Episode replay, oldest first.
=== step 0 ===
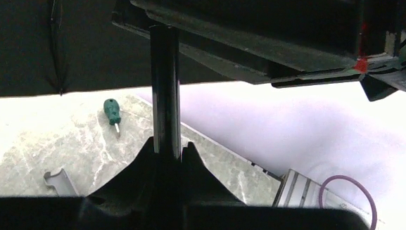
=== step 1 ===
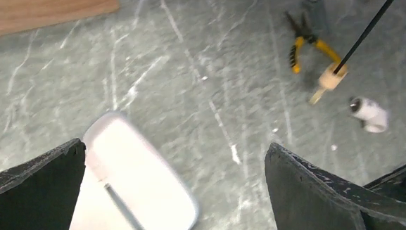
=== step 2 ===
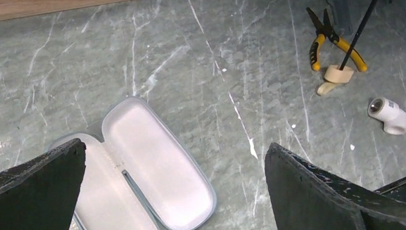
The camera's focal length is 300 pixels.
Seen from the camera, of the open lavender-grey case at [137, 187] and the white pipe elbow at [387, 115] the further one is the white pipe elbow.
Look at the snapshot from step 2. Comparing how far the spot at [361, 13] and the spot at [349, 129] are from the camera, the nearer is the spot at [349, 129].
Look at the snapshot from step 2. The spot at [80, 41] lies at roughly 446 mm from the camera.
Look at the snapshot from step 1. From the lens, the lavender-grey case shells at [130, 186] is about 391 mm away.
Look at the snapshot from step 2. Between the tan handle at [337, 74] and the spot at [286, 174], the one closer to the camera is the spot at [286, 174].
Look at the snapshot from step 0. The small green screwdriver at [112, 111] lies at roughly 653 mm from the camera.
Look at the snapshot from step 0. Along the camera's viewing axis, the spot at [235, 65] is 141 mm out.
